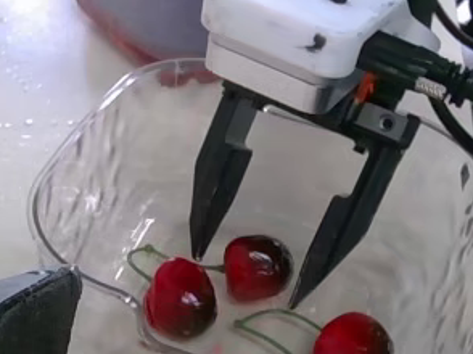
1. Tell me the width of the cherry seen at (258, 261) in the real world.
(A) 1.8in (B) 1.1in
B
